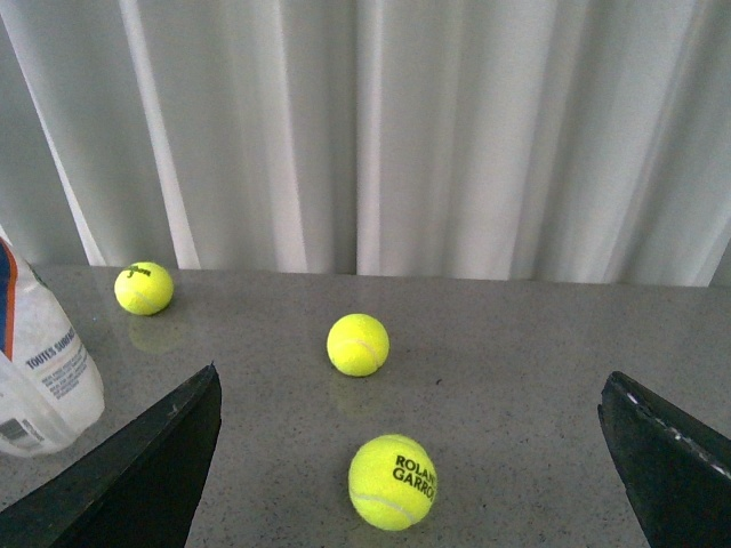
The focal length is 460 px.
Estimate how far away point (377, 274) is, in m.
0.699
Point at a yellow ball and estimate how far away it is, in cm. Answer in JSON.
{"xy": [392, 476], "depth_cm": 32.6}
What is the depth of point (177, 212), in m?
0.653
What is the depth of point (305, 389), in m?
0.485
